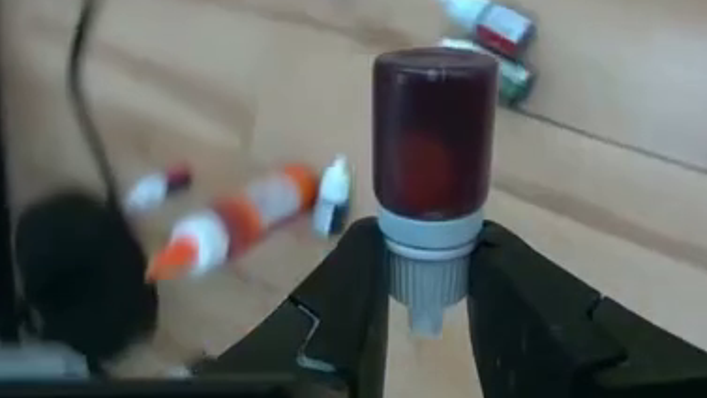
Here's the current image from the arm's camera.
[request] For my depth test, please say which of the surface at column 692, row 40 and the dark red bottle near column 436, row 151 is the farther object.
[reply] The surface at column 692, row 40.
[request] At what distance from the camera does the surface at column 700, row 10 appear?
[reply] About 24.4cm.
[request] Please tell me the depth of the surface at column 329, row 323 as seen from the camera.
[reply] About 7.0cm.
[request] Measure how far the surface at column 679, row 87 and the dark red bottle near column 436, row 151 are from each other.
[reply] About 22.0cm.
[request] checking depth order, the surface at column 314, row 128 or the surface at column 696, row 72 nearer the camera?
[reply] The surface at column 696, row 72.
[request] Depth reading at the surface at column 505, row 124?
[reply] About 30.7cm.
